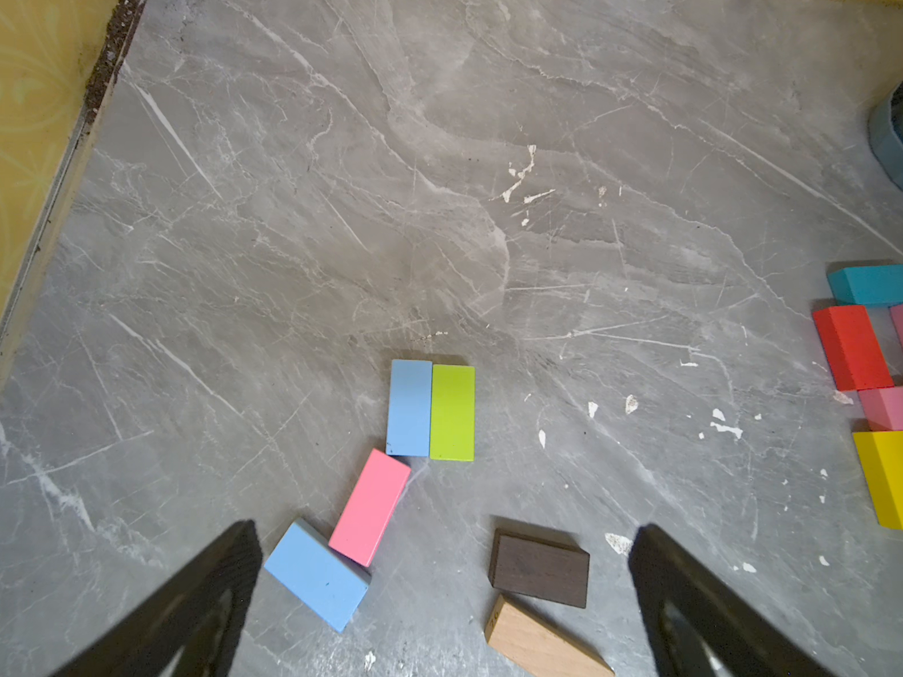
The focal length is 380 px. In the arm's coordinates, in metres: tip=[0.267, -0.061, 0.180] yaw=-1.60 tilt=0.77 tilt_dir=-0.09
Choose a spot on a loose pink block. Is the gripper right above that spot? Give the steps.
Loose pink block: pixel (369, 506)
Going straight down, the gripper lands at: (422, 487)
Offset right in the image ≈ -0.034 m
Offset up in the image ≈ -0.009 m
Image right, in the arm's axes = (cos(yaw), sin(yaw)) = (cos(-1.60), sin(-1.60)) = (-0.029, -1.000)
Image up, in the arm's axes = (-sin(yaw), cos(yaw)) = (1.000, -0.029)
Move = offset right * image right + offset up * image up = -0.034 * (-0.029, -1.000) + (-0.009) * (1.000, -0.029) = (-0.008, 0.034) m
New position = tip + move = (0.267, -0.061) + (-0.008, 0.034) = (0.259, -0.027) m
Distance to move = sqrt((-0.008)^2 + 0.034^2) = 0.035 m
Lined up (within 0.02 m)? 0.035 >= 0.02, so no
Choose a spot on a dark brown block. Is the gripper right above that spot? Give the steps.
Dark brown block: pixel (539, 569)
Going straight down, the gripper lands at: (422, 487)
Offset right in the image ≈ 0.073 m
Offset up in the image ≈ -0.044 m
Image right, in the arm's axes = (cos(yaw), sin(yaw)) = (cos(-1.60), sin(-1.60)) = (-0.029, -1.000)
Image up, in the arm's axes = (-sin(yaw), cos(yaw)) = (1.000, -0.029)
Move = offset right * image right + offset up * image up = 0.073 * (-0.029, -1.000) + (-0.044) * (1.000, -0.029) = (-0.046, -0.072) m
New position = tip + move = (0.267, -0.061) + (-0.046, -0.072) = (0.221, -0.133) m
Distance to move = sqrt((-0.046)^2 + (-0.072)^2) = 0.085 m
Lined up (within 0.02 m)? 0.085 >= 0.02, so no
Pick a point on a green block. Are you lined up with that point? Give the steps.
Green block: pixel (452, 411)
Going straight down, the gripper lands at: (422, 487)
Offset right in the image ≈ 0.020 m
Offset up in the image ≈ 0.047 m
Image right, in the arm's axes = (cos(yaw), sin(yaw)) = (cos(-1.60), sin(-1.60)) = (-0.029, -1.000)
Image up, in the arm's axes = (-sin(yaw), cos(yaw)) = (1.000, -0.029)
Move = offset right * image right + offset up * image up = 0.020 * (-0.029, -1.000) + 0.047 * (1.000, -0.029) = (0.046, -0.021) m
New position = tip + move = (0.267, -0.061) + (0.046, -0.021) = (0.313, -0.082) m
Distance to move = sqrt(0.046^2 + (-0.021)^2) = 0.051 m
Lined up (within 0.02 m)? 0.051 >= 0.02, so no
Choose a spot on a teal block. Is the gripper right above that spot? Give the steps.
Teal block: pixel (875, 285)
Going straight down, the gripper lands at: (422, 487)
Offset right in the image ≈ 0.360 m
Offset up in the image ≈ 0.141 m
Image right, in the arm's axes = (cos(yaw), sin(yaw)) = (cos(-1.60), sin(-1.60)) = (-0.029, -1.000)
Image up, in the arm's axes = (-sin(yaw), cos(yaw)) = (1.000, -0.029)
Move = offset right * image right + offset up * image up = 0.360 * (-0.029, -1.000) + 0.141 * (1.000, -0.029) = (0.131, -0.364) m
New position = tip + move = (0.267, -0.061) + (0.131, -0.364) = (0.398, -0.425) m
Distance to move = sqrt(0.131^2 + (-0.364)^2) = 0.387 m
Lined up (within 0.02 m)? 0.387 >= 0.02, so no
